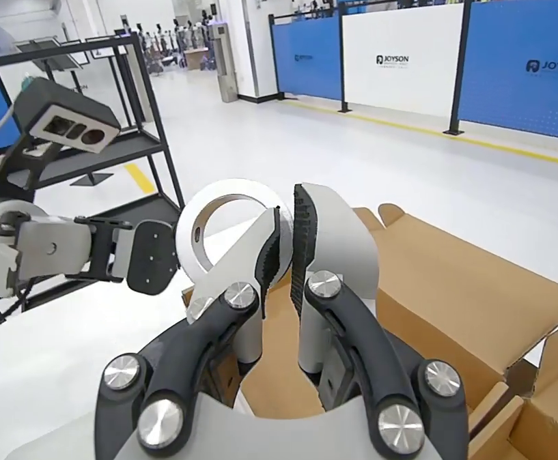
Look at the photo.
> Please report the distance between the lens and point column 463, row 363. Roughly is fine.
The depth is 1 foot.
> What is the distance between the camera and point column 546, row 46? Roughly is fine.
It's 7 feet away.
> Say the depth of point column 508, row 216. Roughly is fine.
I'd say 6 feet.
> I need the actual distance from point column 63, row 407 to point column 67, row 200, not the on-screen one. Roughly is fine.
Roughly 8 feet.
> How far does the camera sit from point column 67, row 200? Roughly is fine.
Around 8 feet.
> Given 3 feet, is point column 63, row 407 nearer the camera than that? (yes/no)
yes
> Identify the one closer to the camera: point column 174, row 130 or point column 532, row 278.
Point column 532, row 278 is in front.
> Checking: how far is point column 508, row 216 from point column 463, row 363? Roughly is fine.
About 6 feet, straight-line.
